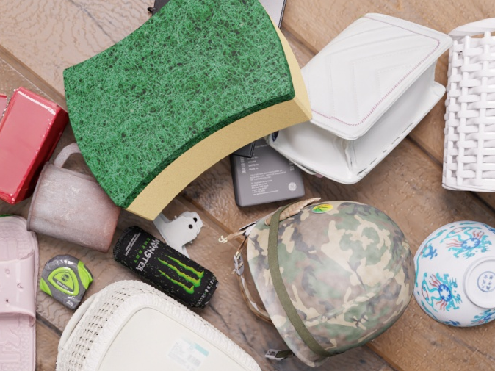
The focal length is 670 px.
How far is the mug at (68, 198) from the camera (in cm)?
83.2
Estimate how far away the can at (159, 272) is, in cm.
86.1
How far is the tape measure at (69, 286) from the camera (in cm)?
87.5
